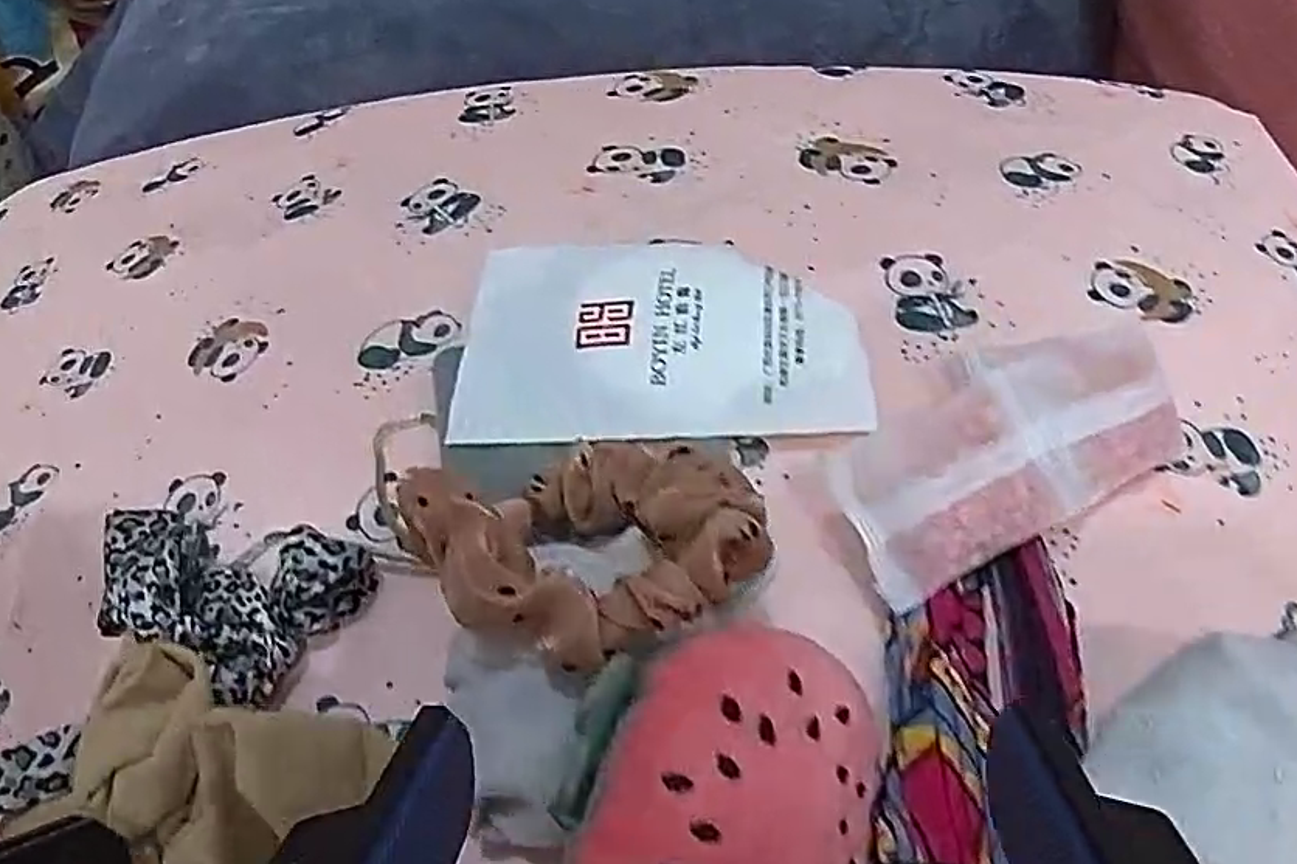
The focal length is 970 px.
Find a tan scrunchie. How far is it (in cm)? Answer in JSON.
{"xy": [689, 500], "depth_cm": 18.3}
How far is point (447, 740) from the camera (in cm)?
10.9
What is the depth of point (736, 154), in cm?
34.1
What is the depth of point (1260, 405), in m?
0.254
